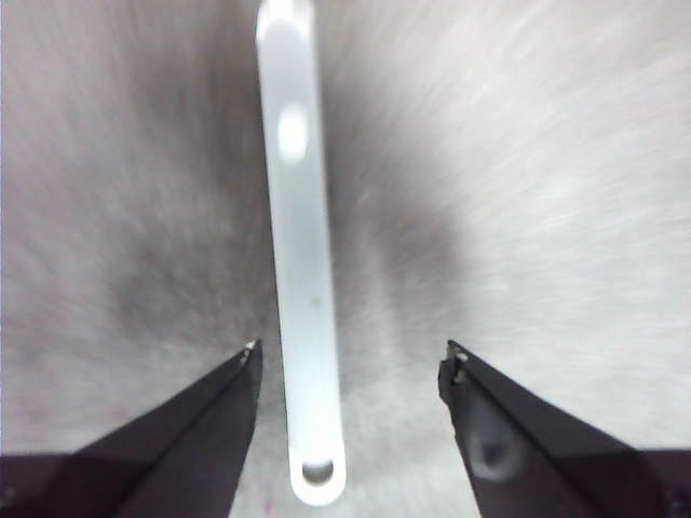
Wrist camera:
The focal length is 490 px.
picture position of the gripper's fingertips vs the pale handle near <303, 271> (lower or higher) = lower
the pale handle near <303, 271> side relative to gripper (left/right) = left
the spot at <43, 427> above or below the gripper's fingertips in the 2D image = below
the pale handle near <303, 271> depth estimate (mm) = 171
